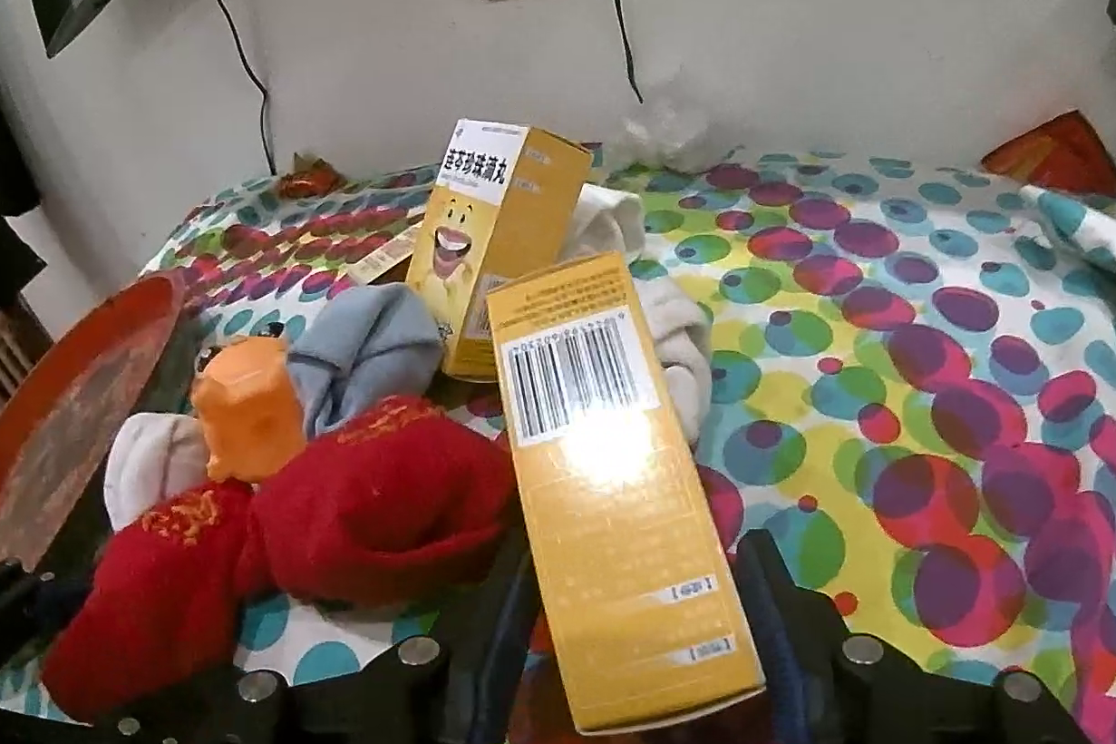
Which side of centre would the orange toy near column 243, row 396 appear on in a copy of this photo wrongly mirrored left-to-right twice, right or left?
left
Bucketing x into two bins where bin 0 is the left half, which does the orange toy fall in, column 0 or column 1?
column 0
